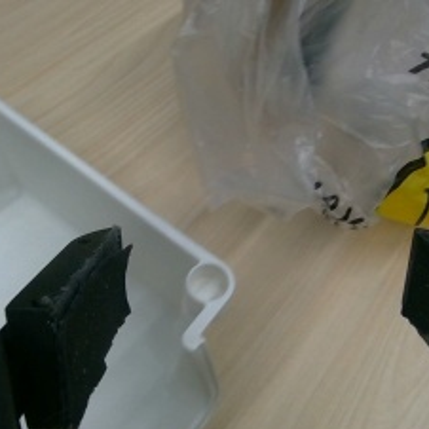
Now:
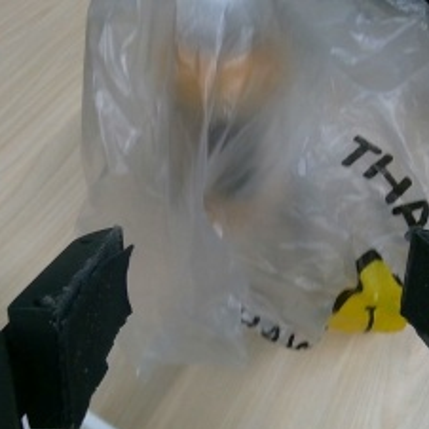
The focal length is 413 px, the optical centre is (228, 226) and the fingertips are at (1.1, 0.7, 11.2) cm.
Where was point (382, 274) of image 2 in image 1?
out of view
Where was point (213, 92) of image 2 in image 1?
out of view
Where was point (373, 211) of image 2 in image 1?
out of view
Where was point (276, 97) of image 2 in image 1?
out of view
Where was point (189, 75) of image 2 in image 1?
out of view
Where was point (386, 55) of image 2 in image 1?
out of view
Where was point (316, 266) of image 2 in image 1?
[385, 131]
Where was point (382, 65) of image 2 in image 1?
out of view
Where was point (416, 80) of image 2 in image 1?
out of view
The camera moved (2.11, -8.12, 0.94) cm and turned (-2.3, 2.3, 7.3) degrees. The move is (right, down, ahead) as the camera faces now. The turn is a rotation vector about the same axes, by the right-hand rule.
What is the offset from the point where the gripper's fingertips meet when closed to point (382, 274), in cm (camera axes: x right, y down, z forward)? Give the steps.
In image 1: out of view, so can't triangulate
Depth ≈ 21.3 cm
Right of the camera = (x − centre x) × depth / focal length = (382 − 228) × 21.3 / 413 = 7.9 cm
Down from the camera = (y − centre y) × depth / focal length = (274 − 226) × 21.3 / 413 = 2.5 cm
From the fingertips = (right, down, depth) − fingertips = (7.9, 2.5, 21.3) − (1.1, 0.7, 11.2) = (6.8, 1.8, 10.1) cm
Between the fingers? no
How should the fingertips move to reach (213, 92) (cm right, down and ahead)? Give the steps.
In image 1: out of view, so can't triangulate
Depth ≈ 18.3 cm
Right of the camera = (x − centre x) × depth / focal length = (213 − 228) × 18.3 / 413 = -0.7 cm
Down from the camera = (y − centre y) × depth / focal length = (92 − 226) × 18.3 / 413 = -5.9 cm
From the fingertips = (right, down, depth) − fingertips = (-0.7, -5.9, 18.3) − (1.1, 0.7, 11.2) = (-1.8, -6.6, 7.1) cm
Between the fingers? no
